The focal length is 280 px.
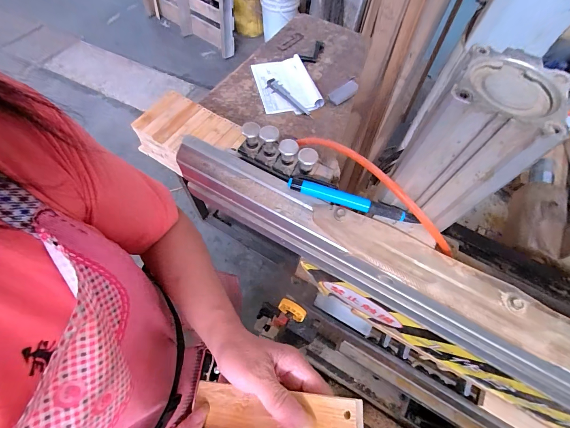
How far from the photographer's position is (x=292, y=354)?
25.6 cm

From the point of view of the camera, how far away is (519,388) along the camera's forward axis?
0.957 feet

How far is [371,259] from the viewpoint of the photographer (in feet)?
0.813

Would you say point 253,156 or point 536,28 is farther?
point 536,28

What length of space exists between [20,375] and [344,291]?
0.300m

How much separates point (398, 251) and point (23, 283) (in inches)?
11.09

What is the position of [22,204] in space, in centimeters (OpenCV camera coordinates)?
(-17.0, -0.7, 17.7)

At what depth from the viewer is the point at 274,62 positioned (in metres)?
1.317

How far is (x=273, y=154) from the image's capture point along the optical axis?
28.3 cm

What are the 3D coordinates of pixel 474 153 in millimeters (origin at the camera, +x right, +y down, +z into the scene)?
(126, -41, 186)

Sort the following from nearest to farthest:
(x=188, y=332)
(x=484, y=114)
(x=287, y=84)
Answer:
(x=484, y=114) < (x=188, y=332) < (x=287, y=84)

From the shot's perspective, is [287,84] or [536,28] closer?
[536,28]

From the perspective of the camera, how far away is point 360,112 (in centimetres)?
38.2

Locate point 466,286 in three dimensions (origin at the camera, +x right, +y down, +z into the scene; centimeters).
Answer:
(15.4, 6.2, 23.5)

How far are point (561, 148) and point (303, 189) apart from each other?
0.867 meters

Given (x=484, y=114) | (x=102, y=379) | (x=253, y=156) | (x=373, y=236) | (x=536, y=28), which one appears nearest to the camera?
(x=484, y=114)

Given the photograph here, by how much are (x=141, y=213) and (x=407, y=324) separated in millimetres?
330

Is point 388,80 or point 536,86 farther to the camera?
point 388,80

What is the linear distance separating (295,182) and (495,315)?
20.1 cm

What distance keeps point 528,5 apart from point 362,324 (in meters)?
0.627

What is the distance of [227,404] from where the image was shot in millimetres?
273

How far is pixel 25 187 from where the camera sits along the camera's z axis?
0.578 ft

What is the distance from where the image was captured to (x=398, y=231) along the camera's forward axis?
255 mm
